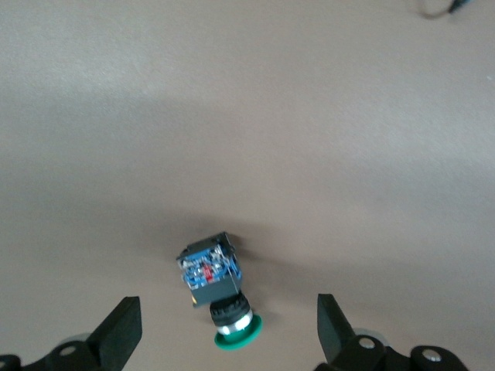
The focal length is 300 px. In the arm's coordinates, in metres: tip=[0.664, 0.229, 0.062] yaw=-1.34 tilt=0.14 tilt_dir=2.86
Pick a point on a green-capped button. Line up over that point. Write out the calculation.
Green-capped button: at (218, 283)
Where the gripper would land: (242, 250)
Offset right in the picture ≈ -0.015 m
Offset up in the picture ≈ -0.013 m
Picture right, in the arm's axes = (cos(yaw), sin(yaw)) = (cos(-1.34), sin(-1.34)) = (0.229, -0.973)
Picture up, in the arm's axes = (-sin(yaw), cos(yaw)) = (0.973, 0.229)
Move = offset right * picture right + offset up * picture up = -0.015 * (0.229, -0.973) + (-0.013) * (0.973, 0.229) = (-0.016, 0.012) m
New position = tip + move = (0.664, 0.229) + (-0.016, 0.012) = (0.648, 0.241) m
Distance to move = sqrt((-0.016)^2 + 0.012^2) = 0.02000 m
Lined up before the move (within 0.02 m)? 0.02000 >= 0.02, so no
